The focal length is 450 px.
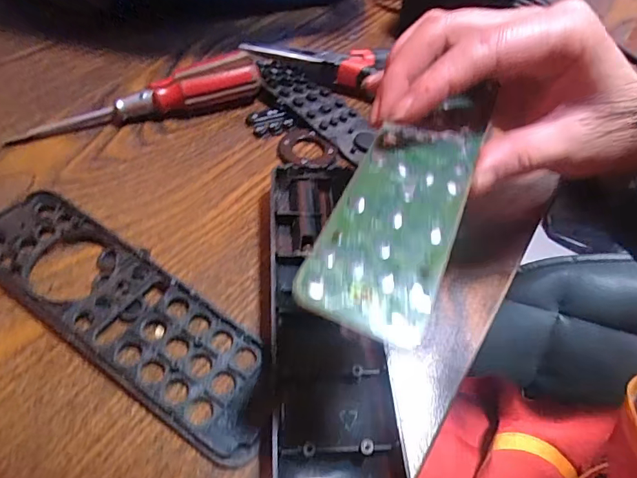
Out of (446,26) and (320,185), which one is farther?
(320,185)

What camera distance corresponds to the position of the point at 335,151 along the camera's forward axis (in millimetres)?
259

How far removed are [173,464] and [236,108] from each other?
0.20 metres

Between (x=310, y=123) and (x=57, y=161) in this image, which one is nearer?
(x=57, y=161)

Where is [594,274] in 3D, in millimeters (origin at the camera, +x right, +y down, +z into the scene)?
(276, 35, 450)

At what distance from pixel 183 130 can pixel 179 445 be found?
0.562 feet

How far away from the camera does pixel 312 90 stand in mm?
287

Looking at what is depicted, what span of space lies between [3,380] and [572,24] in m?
0.24

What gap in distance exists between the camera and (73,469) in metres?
0.15

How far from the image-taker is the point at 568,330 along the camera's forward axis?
452 millimetres

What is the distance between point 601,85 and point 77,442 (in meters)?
0.23

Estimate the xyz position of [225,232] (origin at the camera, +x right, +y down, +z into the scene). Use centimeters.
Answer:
(-4.5, -0.3, 21.8)

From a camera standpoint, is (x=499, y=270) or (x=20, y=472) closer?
(x=20, y=472)

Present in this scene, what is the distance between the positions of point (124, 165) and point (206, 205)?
52mm

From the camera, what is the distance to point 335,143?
262 millimetres

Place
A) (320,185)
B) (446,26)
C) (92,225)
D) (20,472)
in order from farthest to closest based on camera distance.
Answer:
1. (320,185)
2. (92,225)
3. (446,26)
4. (20,472)

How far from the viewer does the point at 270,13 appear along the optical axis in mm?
343

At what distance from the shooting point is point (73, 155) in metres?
0.24

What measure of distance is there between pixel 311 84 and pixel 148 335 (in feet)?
0.62

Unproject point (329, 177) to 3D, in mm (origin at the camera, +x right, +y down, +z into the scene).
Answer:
(6, -32, 230)

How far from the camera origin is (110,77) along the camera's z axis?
28.4 cm

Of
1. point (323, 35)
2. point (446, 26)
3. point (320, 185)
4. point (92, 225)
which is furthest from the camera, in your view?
point (323, 35)

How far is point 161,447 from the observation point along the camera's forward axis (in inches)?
6.17
